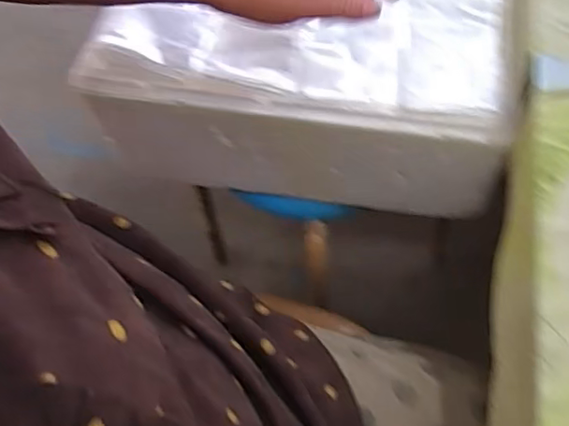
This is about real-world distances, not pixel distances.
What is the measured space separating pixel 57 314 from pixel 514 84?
42.4cm

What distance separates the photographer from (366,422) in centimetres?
41.8

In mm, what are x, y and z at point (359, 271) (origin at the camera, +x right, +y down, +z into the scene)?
(150, 111, 1109)

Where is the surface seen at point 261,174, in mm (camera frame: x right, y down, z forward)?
(-20, -41, 624)

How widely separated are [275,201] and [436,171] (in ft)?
0.67

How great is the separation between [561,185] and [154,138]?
1.288ft

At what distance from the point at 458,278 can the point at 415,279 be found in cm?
7.8

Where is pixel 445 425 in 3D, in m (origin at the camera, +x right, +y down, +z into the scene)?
(0.121, 0.156, 0.420)

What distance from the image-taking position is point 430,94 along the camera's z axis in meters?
0.50

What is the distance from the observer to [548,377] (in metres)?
0.34

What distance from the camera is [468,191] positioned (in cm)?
56.6

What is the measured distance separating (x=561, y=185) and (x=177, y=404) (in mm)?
304

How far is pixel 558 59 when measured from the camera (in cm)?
45.8

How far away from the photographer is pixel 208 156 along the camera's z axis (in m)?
0.62

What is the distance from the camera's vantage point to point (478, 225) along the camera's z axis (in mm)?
1011

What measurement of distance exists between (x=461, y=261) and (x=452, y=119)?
592 millimetres

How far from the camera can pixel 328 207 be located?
66.7 centimetres

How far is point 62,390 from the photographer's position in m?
0.20
